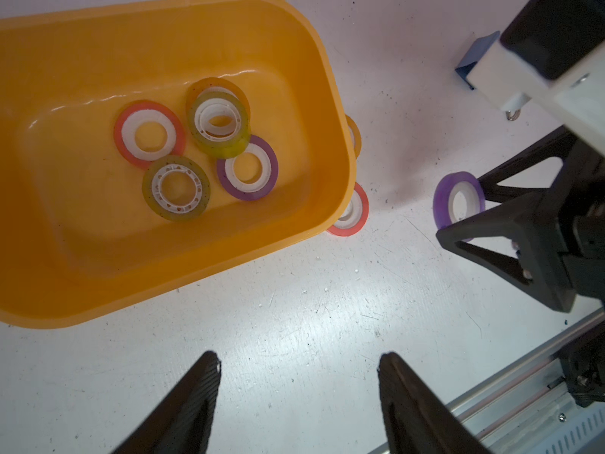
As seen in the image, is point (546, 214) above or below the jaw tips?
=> Above.
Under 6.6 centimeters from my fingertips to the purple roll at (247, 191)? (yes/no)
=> No.
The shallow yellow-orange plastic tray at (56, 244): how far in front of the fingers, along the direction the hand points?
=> 10.6 centimeters.
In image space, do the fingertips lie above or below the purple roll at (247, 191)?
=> Below.
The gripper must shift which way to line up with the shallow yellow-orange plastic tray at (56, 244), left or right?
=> Left.
